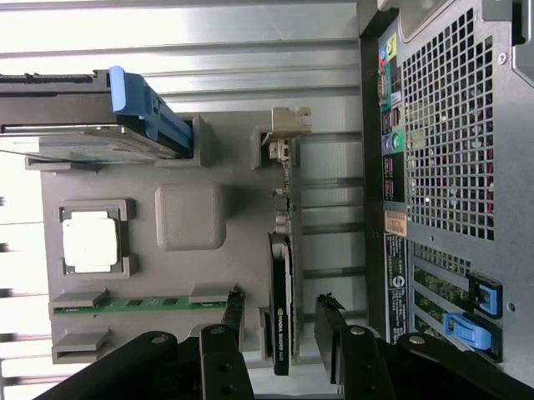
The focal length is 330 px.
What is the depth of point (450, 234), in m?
0.181
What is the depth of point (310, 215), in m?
0.290
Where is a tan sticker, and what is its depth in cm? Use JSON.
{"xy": [395, 220], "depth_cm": 24.9}
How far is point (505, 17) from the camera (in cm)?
13.2
